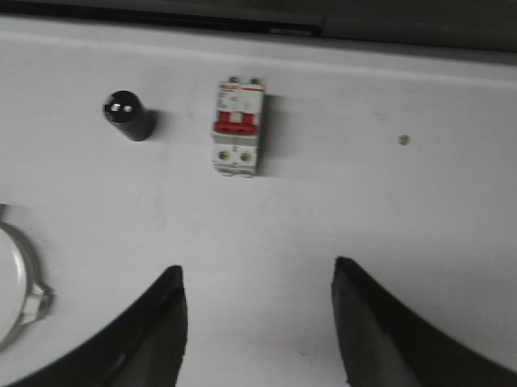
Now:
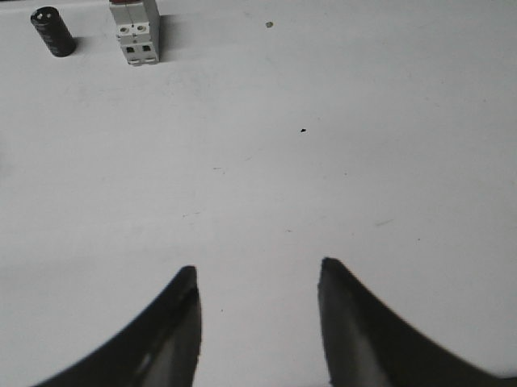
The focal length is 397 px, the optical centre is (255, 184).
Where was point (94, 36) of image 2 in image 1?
[179, 114]
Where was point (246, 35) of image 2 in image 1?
[371, 153]
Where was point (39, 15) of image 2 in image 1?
[116, 105]
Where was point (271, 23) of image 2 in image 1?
[407, 139]
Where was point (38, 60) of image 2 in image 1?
[106, 141]
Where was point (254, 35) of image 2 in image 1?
[382, 155]
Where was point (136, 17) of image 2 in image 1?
[242, 143]
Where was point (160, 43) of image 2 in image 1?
[259, 144]
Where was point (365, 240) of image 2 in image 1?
out of view
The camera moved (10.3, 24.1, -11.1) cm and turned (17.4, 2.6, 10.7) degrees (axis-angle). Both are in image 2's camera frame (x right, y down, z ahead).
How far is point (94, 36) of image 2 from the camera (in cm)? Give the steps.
Same point in image 1: (179, 114)
Lens distortion: small
Without the rotation = (179, 114) rotated by (-17.4, -2.6, -10.7) degrees = (160, 252)
Disparity in y = 252 - 36 = 216 px
Pixels from centre = 252 - 184 = 68 px
Depth = (focal length * move down - pixels from centre * move ahead) / disparity = (397 * 24.1 - 68 * (-11.1)) / 216 = (9567.7 - (-754.8)) / 216 = 10322.5 / 216 = 47.8 cm
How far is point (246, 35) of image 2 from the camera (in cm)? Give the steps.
Same point in image 1: (371, 153)
Lens distortion: small
Without the rotation = (371, 153) rotated by (-17.4, -2.6, -10.7) degrees = (357, 254)
Disparity in y = 254 - 35 = 219 px
Pixels from centre = 254 - 184 = 70 px
Depth = (focal length * move down - pixels from centre * move ahead) / disparity = (397 * 24.1 - 70 * (-11.1)) / 219 = (9567.7 - (-777)) / 219 = 10344.7 / 219 = 47.2 cm
